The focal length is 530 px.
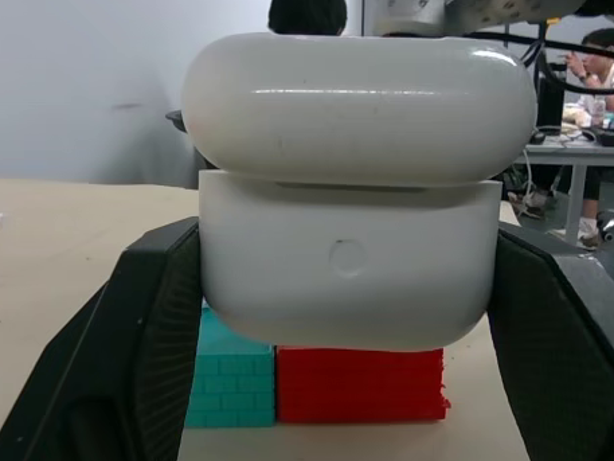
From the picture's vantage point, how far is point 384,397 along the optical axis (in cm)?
23.1

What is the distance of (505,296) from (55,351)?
67 mm

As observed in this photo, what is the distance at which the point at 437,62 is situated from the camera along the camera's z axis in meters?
0.076

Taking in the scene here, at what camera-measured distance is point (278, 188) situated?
84 mm

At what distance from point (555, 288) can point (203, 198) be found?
57 mm

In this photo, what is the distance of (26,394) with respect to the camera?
6.2cm

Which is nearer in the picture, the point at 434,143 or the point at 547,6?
the point at 434,143

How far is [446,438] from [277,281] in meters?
0.183

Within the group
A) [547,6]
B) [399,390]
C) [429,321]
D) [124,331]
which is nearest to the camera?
[124,331]

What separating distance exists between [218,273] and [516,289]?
0.157ft

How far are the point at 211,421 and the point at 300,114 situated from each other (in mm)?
193

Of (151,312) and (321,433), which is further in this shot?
(321,433)

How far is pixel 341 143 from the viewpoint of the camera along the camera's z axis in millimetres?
75

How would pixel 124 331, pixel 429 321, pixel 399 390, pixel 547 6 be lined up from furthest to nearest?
pixel 547 6, pixel 399 390, pixel 429 321, pixel 124 331

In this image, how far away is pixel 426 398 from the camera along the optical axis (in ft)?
0.760

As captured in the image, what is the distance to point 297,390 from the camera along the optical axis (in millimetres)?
229

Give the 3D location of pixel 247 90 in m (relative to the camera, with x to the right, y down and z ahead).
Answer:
(-0.009, -0.020, 0.075)

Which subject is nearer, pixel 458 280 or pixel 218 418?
pixel 458 280

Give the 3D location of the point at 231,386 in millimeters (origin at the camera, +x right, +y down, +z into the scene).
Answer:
(-33, 67, 228)

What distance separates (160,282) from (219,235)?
0.017 meters

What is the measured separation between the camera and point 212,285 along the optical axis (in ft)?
0.294

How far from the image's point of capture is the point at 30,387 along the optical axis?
63 mm

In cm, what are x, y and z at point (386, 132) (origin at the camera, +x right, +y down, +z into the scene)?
(1.1, -1.4, 7.4)
